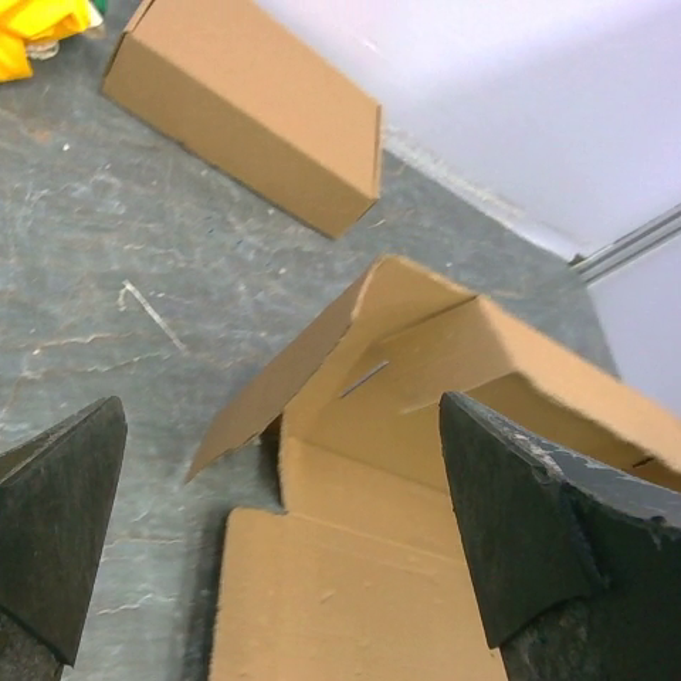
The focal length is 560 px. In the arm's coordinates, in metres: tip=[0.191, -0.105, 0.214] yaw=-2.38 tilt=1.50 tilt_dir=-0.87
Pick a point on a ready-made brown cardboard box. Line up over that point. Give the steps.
Ready-made brown cardboard box: pixel (346, 588)
Where the gripper would land: (52, 559)
Offset right in the picture ≈ 0.196 m
Offset up in the picture ≈ 0.004 m
Picture right, in the arm's axes = (cos(yaw), sin(yaw)) = (cos(-2.38), sin(-2.38)) = (-0.724, -0.690)
Picture up, in the arm's axes = (-sin(yaw), cos(yaw)) = (0.690, -0.724)
Move = offset right × picture right + offset up × picture up = 0.196 × (-0.724, -0.690) + 0.004 × (0.690, -0.724) = (-0.139, -0.138) m
New position = tip + move = (0.191, -0.105) + (-0.139, -0.138) = (0.052, -0.243) m
Length of the move = √((-0.139)² + (-0.138)²) = 0.196 m
Already lined up (within 0.02 m)? 0.196 ≥ 0.02, so no
